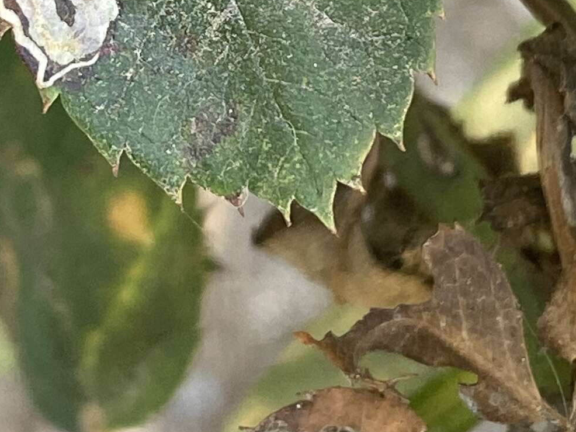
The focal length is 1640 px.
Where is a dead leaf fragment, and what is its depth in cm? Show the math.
Location: (459, 330)
Edges: (370, 311), (562, 418)
Apparent span = √((562 − 370)² + (418 − 311)²) = 220 px
True span ≈ 1.3 cm
Distance from the camera = focal length × true span / apparent span = 1640 × 1.3 / 220 = 9.7 cm
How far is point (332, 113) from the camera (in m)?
0.095
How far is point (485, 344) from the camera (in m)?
0.098
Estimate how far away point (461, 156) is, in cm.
12.1
